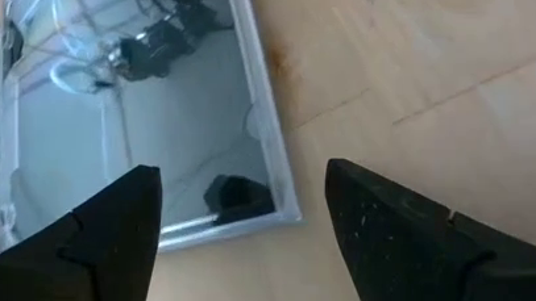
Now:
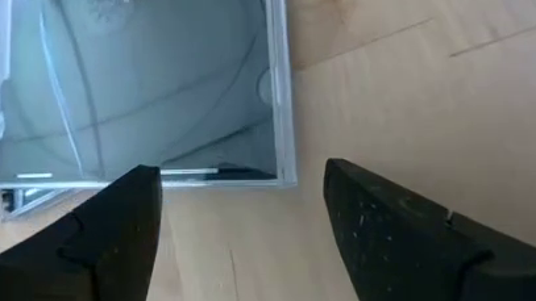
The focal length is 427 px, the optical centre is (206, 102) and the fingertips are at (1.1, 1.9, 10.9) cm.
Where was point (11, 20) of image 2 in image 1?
[19, 115]
